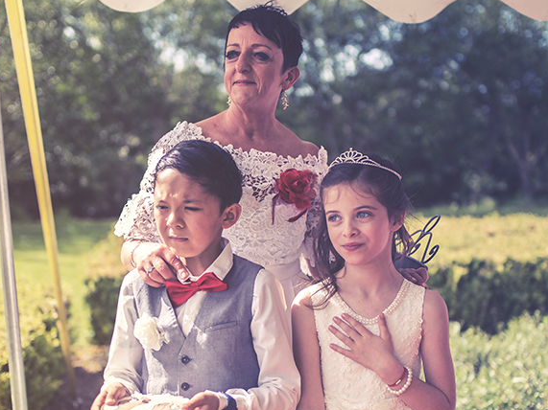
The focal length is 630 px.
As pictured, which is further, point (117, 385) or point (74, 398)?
point (74, 398)

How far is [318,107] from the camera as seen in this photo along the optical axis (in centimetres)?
1816

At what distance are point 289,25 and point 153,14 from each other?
16.7 meters

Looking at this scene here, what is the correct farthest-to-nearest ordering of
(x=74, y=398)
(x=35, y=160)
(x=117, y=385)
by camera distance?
1. (x=74, y=398)
2. (x=35, y=160)
3. (x=117, y=385)

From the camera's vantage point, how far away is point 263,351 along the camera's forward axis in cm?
193

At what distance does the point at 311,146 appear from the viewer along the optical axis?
9.69 feet

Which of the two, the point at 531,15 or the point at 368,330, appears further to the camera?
the point at 531,15

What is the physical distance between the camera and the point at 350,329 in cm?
206

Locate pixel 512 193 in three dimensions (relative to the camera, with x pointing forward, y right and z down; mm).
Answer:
(19398, 7336, -359)

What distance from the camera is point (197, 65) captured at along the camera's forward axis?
1844cm

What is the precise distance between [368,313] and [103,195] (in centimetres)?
1677

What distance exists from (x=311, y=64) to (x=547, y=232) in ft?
37.3

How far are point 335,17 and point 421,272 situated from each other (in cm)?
1616

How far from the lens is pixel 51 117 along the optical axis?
17.6 meters

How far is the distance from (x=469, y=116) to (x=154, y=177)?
17.7 metres

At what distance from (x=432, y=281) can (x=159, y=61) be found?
1402 cm

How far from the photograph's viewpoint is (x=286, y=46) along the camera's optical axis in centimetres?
265

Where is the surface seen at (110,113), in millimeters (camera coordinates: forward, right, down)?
(18000, -4596, -2565)

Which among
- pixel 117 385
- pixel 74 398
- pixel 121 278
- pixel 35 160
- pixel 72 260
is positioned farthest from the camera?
pixel 72 260

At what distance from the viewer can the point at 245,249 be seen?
2727 millimetres

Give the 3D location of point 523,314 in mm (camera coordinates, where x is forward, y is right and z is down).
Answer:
(5890, 2365, 1042)

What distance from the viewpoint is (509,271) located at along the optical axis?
20.3 ft

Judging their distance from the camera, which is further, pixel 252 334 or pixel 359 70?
pixel 359 70
